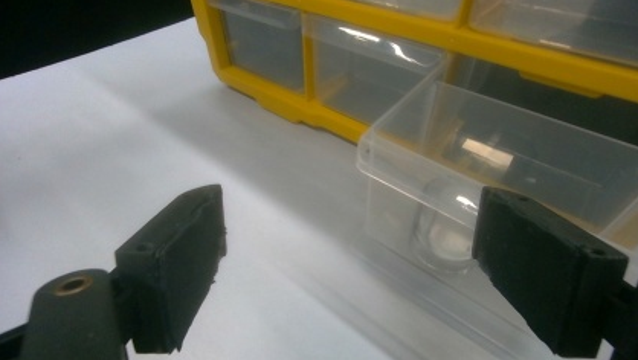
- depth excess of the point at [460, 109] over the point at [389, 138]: 48 mm
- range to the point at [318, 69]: 289 mm
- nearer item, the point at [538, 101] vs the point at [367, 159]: the point at [367, 159]
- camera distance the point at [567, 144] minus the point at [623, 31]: 43 mm
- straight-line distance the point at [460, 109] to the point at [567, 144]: 64 mm
